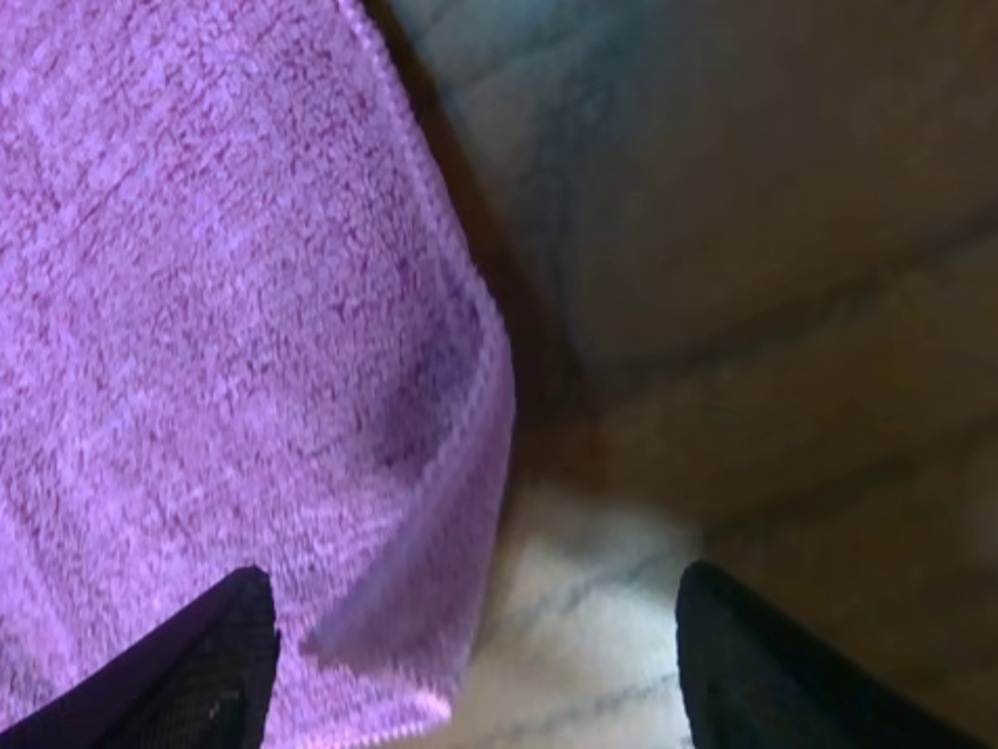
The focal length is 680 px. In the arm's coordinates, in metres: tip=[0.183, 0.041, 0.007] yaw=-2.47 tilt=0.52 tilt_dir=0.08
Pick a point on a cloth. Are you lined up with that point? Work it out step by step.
Cloth: at (160, 358)
Going straight down, the gripper lands at: (515, 566)
Gap right in the image: about -0.071 m
Gap up in the image: about 0.032 m
Image right, in the arm's axes = (cos(yaw), sin(yaw)) = (cos(-2.47), sin(-2.47)) = (-0.783, -0.622)
Image up, in the arm's axes = (-sin(yaw), cos(yaw)) = (0.622, -0.783)
Move = gap right * image right + gap up * image up = -0.071 * (-0.783, -0.622) + 0.032 * (0.622, -0.783) = (0.075, 0.019) m
Goal = tip + move = (0.183, 0.041) + (0.075, 0.019) = (0.258, 0.060) m
Length of the move = sqrt(0.075^2 + 0.019^2) = 0.077 m
Lined up (within 0.02 m)? 0.077 >= 0.02, so no
